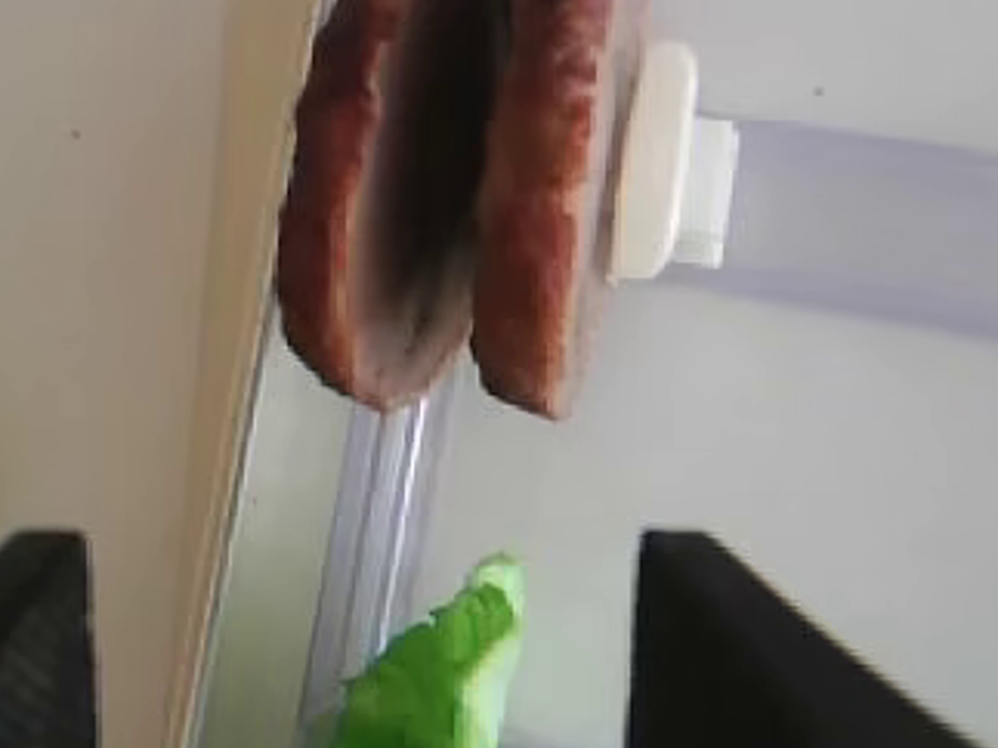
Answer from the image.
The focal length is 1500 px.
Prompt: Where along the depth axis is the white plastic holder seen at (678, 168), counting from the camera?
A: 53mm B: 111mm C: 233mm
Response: C

